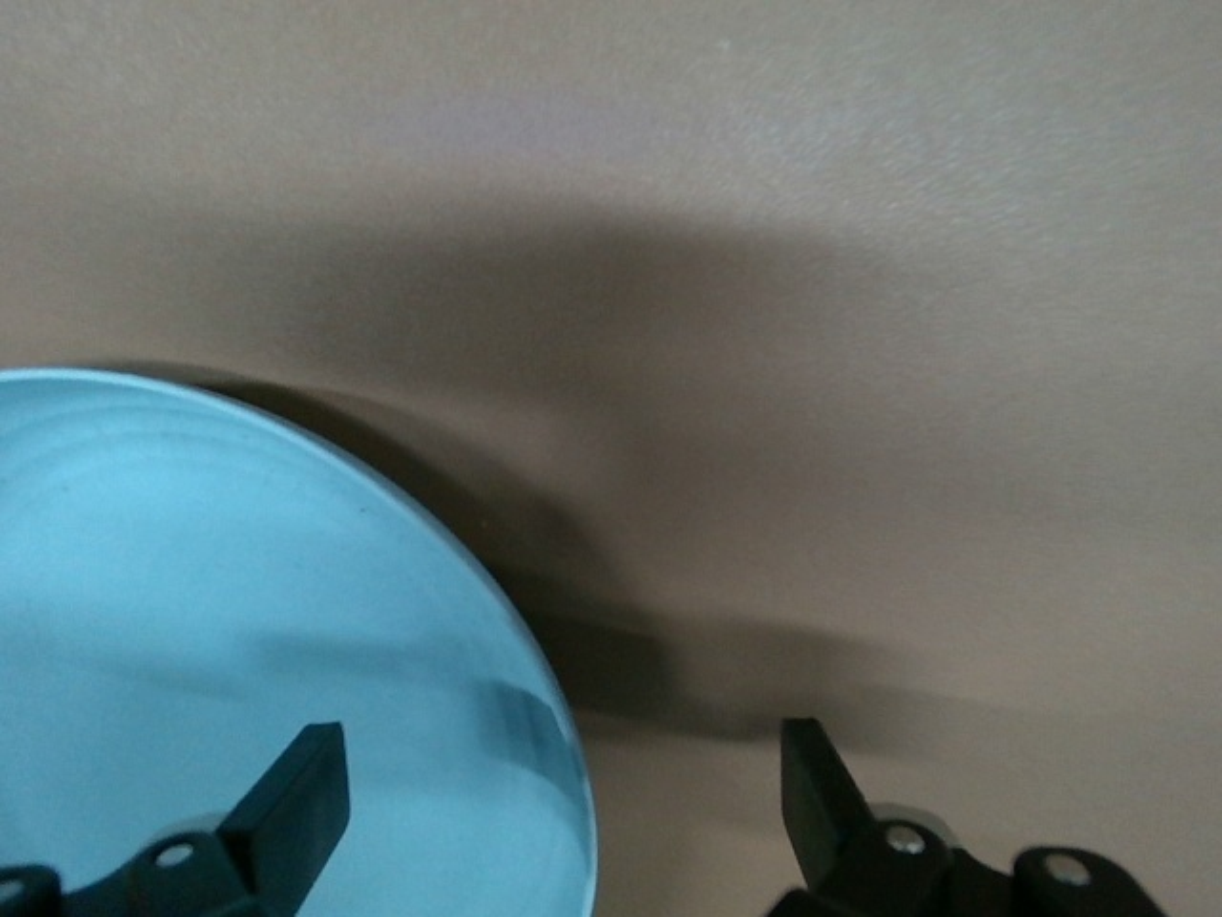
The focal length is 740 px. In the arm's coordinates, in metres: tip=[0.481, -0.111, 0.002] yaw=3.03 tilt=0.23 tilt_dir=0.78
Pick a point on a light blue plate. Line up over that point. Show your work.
Light blue plate: at (218, 587)
Spot straight below the gripper: (567, 730)
Offset right in the image ≈ -0.085 m
Offset up in the image ≈ 0.027 m
Image right, in the arm's axes = (cos(yaw), sin(yaw)) = (cos(3.03), sin(3.03)) = (-0.994, 0.111)
Image up, in the arm's axes = (-sin(yaw), cos(yaw)) = (-0.111, -0.994)
Move = offset right × image right + offset up × image up = -0.085 × (-0.994, 0.111) + 0.027 × (-0.111, -0.994) = (0.081, -0.036) m
Goal = tip + move = (0.481, -0.111) + (0.081, -0.036) = (0.562, -0.147) m
Length of the move = √(0.081² + (-0.036)²) = 0.089 m
Lined up to begin with (within 0.02 m)? 0.089 ≥ 0.02, so no
